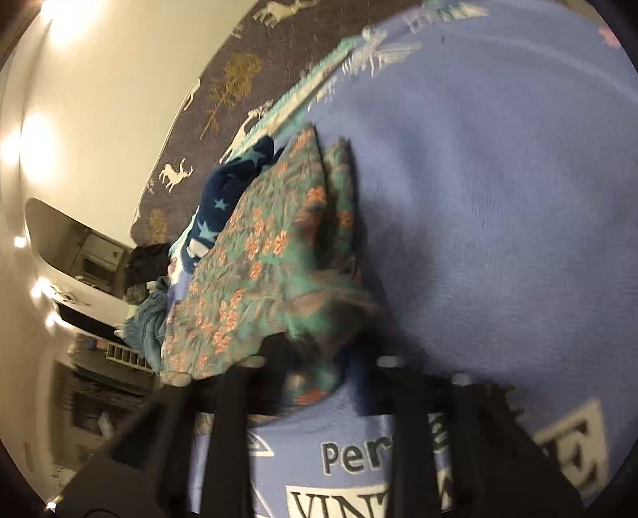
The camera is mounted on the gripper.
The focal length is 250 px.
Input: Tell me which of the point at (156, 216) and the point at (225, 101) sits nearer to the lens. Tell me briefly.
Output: The point at (225, 101), it seems.
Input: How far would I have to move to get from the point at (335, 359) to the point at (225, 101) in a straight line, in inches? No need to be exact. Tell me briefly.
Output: Approximately 44 inches.
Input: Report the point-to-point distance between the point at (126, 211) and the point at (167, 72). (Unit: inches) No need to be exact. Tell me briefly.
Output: Best guess: 40 inches.
